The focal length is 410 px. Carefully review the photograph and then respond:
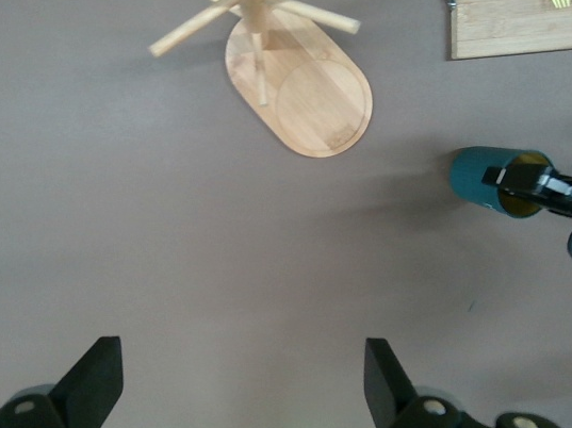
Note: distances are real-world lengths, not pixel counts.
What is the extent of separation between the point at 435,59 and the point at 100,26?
446 millimetres

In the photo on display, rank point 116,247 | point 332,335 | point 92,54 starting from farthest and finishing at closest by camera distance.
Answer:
1. point 332,335
2. point 116,247
3. point 92,54

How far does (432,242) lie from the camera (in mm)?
610

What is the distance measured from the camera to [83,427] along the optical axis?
0.399ft

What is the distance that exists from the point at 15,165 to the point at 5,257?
14.0cm

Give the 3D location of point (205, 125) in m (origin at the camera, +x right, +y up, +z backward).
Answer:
(-0.111, 0.122, -0.561)

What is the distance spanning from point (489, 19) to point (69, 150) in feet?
1.918

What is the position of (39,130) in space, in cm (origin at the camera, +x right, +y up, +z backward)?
(-34.1, 11.6, -55.4)

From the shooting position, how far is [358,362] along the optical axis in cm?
65.2

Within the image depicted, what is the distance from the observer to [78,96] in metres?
0.546

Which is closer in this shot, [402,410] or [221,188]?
[402,410]

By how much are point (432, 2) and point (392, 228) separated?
30.6cm

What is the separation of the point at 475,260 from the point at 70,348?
2.069 ft

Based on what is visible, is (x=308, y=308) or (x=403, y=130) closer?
(x=403, y=130)

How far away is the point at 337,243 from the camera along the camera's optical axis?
0.606 metres

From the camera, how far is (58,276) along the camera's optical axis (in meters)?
0.602

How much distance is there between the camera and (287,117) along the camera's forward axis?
55.2 centimetres

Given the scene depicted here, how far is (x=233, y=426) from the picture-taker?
0.672 meters

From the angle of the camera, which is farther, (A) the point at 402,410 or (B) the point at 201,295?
(B) the point at 201,295

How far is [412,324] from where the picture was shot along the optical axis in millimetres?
640

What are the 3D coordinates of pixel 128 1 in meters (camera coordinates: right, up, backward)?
(-0.206, 0.277, -0.522)

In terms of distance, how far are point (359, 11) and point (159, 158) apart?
13.08 inches

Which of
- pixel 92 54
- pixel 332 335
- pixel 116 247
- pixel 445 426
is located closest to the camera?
pixel 445 426
